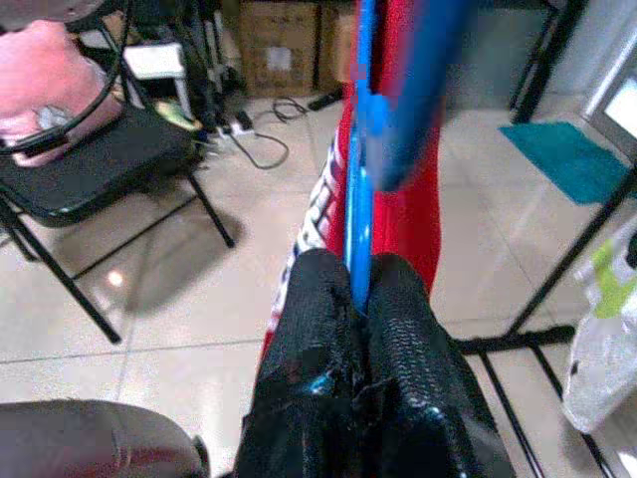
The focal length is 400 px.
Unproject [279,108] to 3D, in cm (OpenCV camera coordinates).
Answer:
(-15.9, -51.2, 163.1)

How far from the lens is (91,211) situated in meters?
0.737

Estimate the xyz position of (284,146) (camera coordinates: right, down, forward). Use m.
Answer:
(-0.123, -0.313, 1.437)

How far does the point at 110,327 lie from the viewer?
3.013 ft

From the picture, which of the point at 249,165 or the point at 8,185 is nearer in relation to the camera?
the point at 8,185

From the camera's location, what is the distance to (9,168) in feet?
2.536

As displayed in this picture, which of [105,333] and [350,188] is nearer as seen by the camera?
[350,188]

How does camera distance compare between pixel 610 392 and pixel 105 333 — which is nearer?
pixel 610 392

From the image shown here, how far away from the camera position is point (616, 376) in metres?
0.523

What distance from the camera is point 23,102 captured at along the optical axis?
0.737 meters

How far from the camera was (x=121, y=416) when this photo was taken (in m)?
0.330

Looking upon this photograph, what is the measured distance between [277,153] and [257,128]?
0.187 m

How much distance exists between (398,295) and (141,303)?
1.032 m

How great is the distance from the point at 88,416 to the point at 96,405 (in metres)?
0.018

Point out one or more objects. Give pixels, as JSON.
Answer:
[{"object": "black folding chair", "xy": [91, 169]}]

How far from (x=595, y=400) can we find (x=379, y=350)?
0.650 metres

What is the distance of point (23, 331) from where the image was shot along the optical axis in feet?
3.091

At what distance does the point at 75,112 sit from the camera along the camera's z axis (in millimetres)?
798
